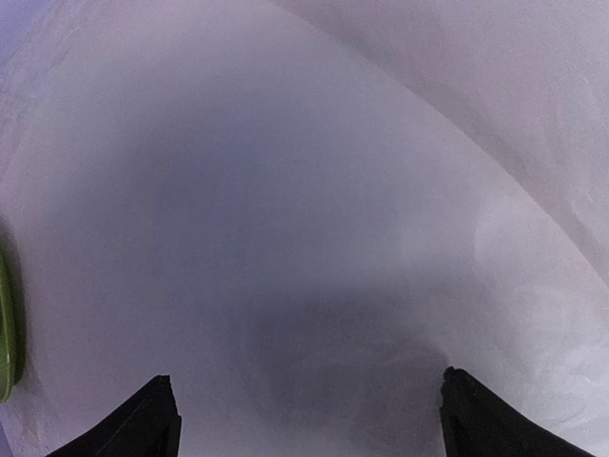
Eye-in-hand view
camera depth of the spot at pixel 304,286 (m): 0.118
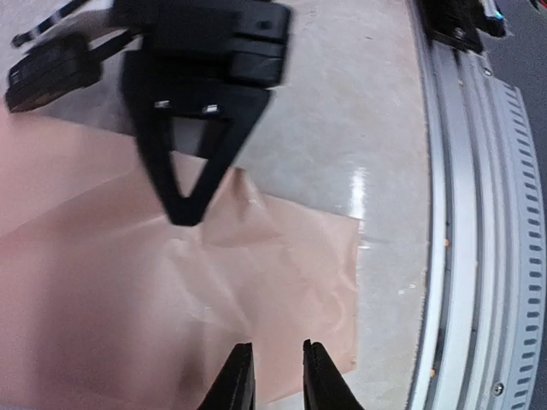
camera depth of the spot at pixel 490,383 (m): 0.152
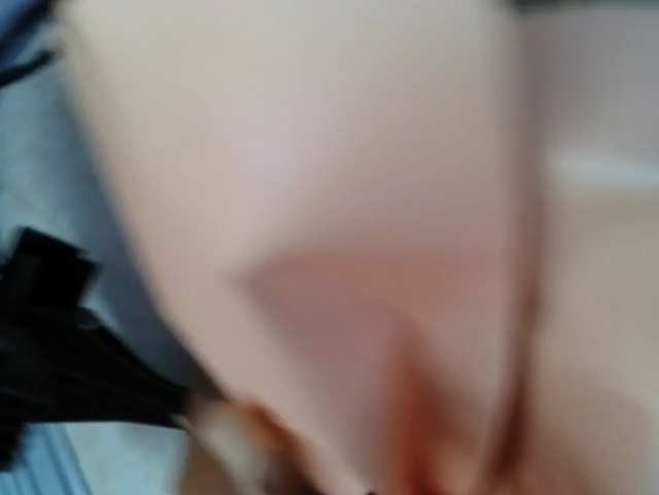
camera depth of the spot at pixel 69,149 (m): 0.401
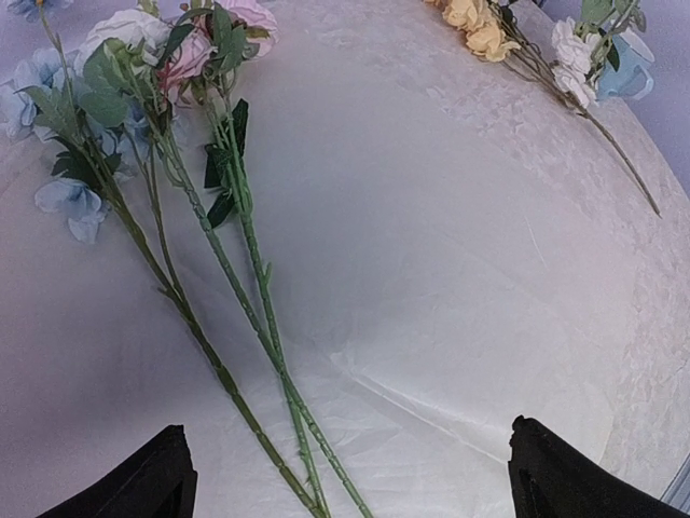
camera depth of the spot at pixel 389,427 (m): 0.235
